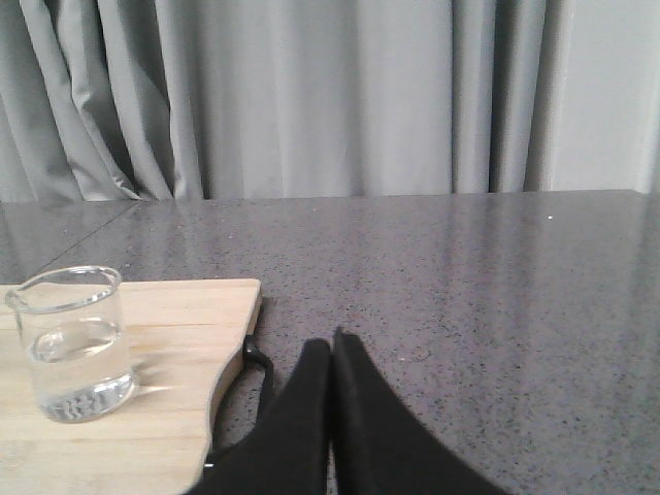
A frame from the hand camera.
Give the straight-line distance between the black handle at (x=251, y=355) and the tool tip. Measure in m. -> 0.196 meters
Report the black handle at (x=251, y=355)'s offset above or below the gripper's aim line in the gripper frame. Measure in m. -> down 0.102 meters
